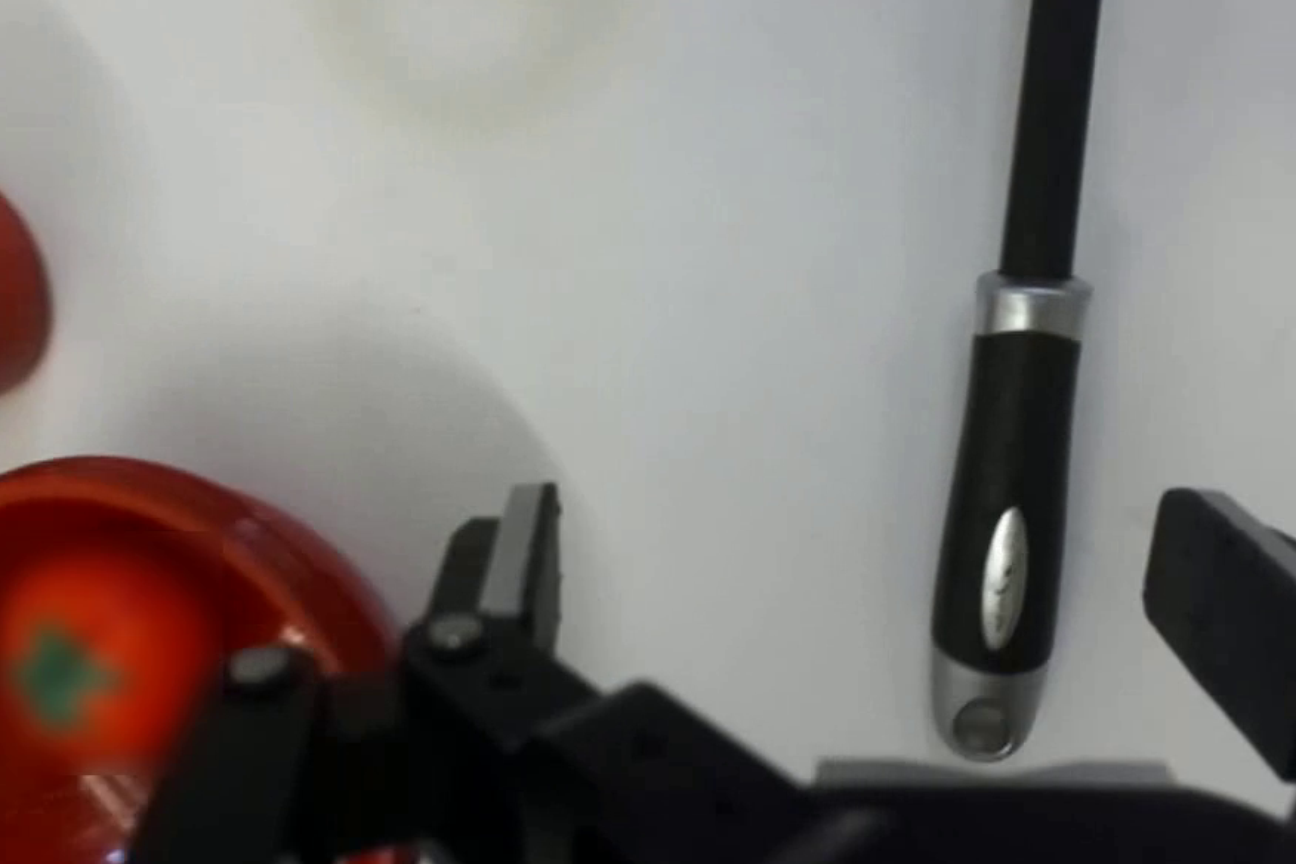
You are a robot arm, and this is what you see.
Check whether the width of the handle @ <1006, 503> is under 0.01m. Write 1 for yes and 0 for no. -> 0
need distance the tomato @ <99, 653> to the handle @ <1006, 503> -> About 0.235m, straight-line.
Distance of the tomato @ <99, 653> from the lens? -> Roughly 0.286m.
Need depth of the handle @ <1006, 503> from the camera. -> Roughly 0.258m.
